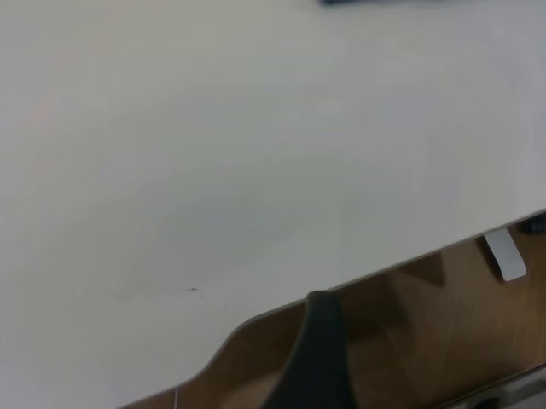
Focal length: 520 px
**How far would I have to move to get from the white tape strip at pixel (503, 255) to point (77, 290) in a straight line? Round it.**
approx 136 cm

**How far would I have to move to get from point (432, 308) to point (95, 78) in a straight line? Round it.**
approx 119 cm

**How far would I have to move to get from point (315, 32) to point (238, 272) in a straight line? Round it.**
approx 25 cm

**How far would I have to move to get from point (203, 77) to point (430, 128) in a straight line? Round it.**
approx 20 cm

